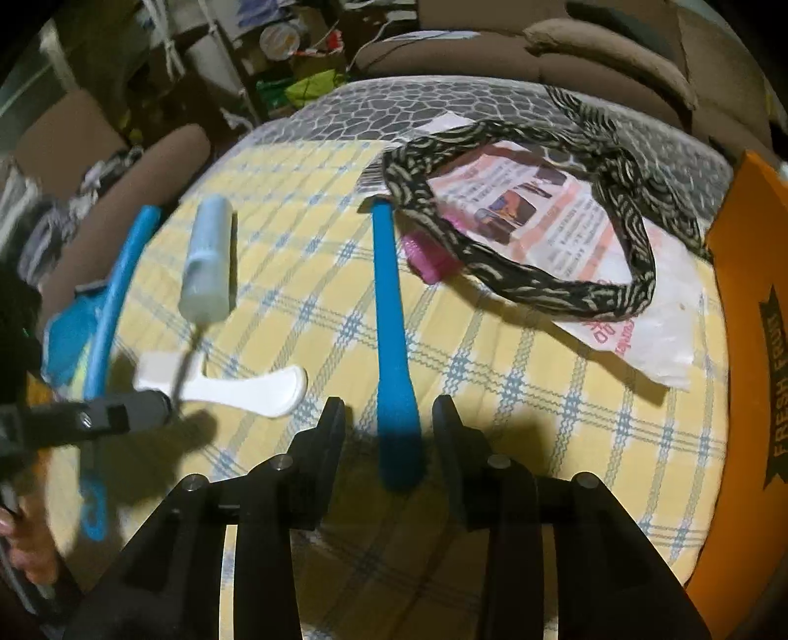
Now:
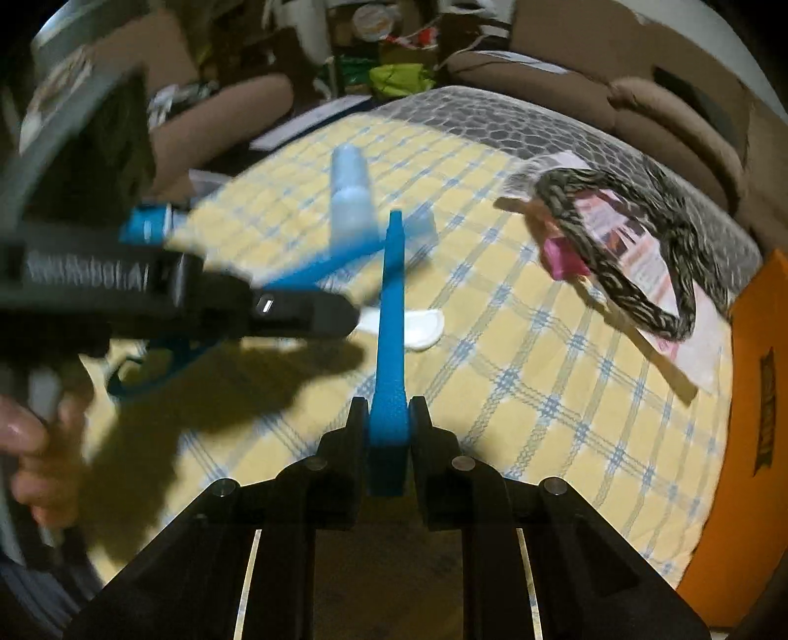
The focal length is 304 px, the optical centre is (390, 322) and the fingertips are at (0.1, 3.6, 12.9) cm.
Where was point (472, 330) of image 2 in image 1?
[314, 384]
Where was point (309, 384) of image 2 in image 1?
[181, 459]
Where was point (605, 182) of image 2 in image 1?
[490, 134]
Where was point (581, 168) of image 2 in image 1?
[450, 128]
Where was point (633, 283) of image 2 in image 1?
[529, 262]
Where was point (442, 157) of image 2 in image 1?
[310, 172]
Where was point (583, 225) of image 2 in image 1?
[442, 204]
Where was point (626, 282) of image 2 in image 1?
[512, 267]
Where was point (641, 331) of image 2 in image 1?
[562, 324]
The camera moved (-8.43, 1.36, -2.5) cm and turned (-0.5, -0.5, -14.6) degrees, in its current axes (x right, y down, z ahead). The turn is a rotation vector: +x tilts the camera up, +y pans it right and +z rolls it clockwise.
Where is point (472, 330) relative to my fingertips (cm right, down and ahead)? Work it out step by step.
In image 1: (314, 384)
Lens distortion: small
Without the rotation = (314, 384) rotated by (0.5, 0.5, 14.6) degrees = (304, 360)
Parallax in x = 304 - 472 = -168 px
Pixels from centre = 304 - 390 = -86 px
Depth = (focal length * move right - pixels from centre * move ahead) / parallax = (304 * (-8.43) - (-86) * (-2.5)) / (-168) = (-2562.72 - 215) / (-168) = -2777.72 / (-168) = 16.5 cm
Right of the camera: about 4.6 cm
Down from the camera: about 0.4 cm
From the fingertips = (right, down, depth) - fingertips = (4.6, 0.4, 16.5) - (0.1, 3.6, 12.9) = (4.5, -3.2, 3.6) cm
Between the fingers? no
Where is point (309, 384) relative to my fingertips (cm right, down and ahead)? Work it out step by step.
In image 1: (181, 459)
Lens distortion: too large to triangulate
Depth: about 15.1 cm
Right of the camera: about -4.2 cm
Down from the camera: about 3.2 cm
From the fingertips = (right, down, depth) - fingertips = (-4.2, 3.2, 15.1) - (0.1, 3.6, 12.9) = (-4.3, -0.4, 2.2) cm
Between the fingers? no
